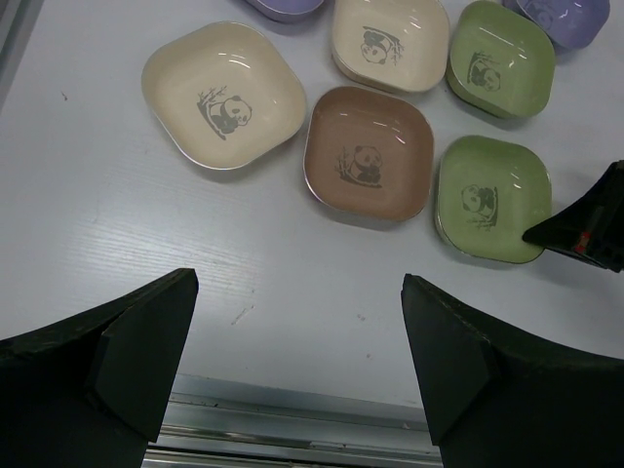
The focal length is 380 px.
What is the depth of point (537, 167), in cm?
46.0
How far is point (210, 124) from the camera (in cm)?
40.2
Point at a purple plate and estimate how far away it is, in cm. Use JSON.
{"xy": [572, 23], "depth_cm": 54.9}
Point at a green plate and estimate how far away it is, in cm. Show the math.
Pixel: (494, 195)
Endpoints: (483, 256), (505, 142)
Size in pixels = √((505 - 483)² + (256 - 142)²) = 116 px
Physical size ≈ 14.3 cm
Distance from the camera = focal length · physical size / size in pixels = 380 · 14.3 / 116 = 46.8 cm
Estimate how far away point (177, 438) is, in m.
0.351
